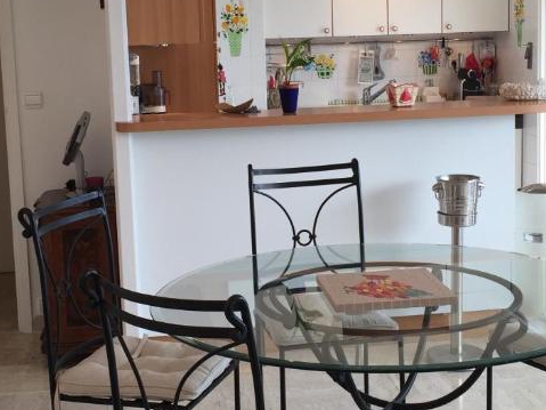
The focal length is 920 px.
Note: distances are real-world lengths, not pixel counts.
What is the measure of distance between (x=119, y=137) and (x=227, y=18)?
2.58 m

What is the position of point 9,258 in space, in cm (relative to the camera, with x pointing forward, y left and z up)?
(556, 158, -32)

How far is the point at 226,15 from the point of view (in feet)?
20.1

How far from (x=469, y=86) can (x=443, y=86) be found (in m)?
0.22

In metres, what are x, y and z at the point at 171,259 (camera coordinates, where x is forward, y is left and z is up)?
(3.96, 0.43, -0.23)

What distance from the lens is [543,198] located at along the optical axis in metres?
4.43

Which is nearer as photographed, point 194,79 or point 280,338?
point 280,338

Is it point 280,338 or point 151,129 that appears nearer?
point 280,338

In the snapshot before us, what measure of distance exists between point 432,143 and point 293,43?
260 centimetres

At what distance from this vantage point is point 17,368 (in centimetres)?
400

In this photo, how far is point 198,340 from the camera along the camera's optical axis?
2210mm

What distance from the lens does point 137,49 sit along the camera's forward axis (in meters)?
4.38

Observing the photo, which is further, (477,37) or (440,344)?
(477,37)

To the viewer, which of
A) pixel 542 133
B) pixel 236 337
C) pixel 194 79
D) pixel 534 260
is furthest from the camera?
pixel 542 133

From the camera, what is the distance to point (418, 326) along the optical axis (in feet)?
7.14

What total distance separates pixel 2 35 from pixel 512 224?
249cm

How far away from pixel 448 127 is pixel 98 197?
5.86 ft

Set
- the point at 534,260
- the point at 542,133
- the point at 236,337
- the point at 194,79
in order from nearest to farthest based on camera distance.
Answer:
the point at 236,337 → the point at 534,260 → the point at 194,79 → the point at 542,133

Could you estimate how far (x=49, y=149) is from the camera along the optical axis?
440 centimetres

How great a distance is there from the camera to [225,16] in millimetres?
6129

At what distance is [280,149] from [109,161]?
0.97m

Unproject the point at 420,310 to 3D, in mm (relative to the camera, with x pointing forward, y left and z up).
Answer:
(2282, -360, -256)

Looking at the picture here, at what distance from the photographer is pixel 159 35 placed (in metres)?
3.90
